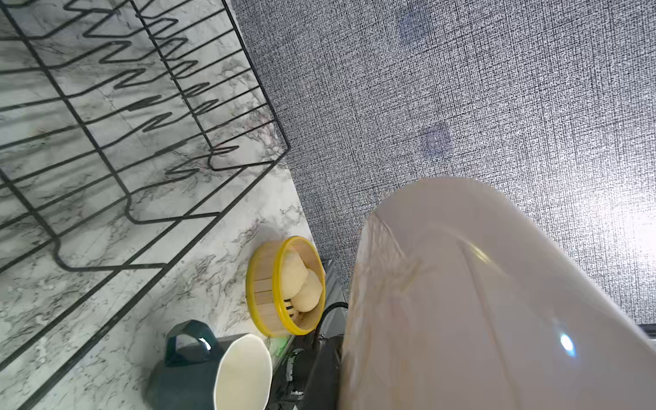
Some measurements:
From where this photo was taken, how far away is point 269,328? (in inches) about 19.2 inches
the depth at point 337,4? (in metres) about 0.616 metres
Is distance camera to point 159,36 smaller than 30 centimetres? no
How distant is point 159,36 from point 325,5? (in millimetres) about 355 millimetres
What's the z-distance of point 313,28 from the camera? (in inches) about 25.5 inches
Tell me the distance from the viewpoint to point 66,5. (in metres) about 0.330 metres
